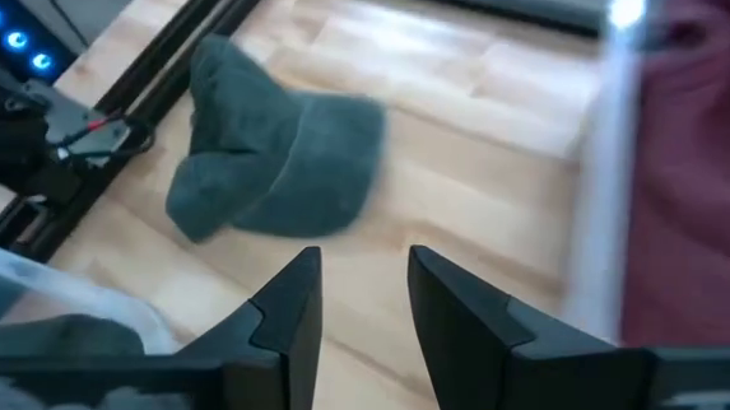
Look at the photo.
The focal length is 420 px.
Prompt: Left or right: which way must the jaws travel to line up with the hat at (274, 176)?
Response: Should be left.

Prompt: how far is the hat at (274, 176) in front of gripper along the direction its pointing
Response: 23 cm.

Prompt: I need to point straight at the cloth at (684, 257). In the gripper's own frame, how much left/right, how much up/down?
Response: It's 16 cm to the right and 4 cm down.

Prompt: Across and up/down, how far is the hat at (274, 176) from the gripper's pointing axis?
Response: In the end effector's frame, pointing the fingers straight at the hat at (274, 176) calls for a shift of 6 cm to the left and 5 cm down.

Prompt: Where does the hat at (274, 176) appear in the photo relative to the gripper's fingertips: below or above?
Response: In the photo, the hat at (274, 176) is above the gripper's fingertips.

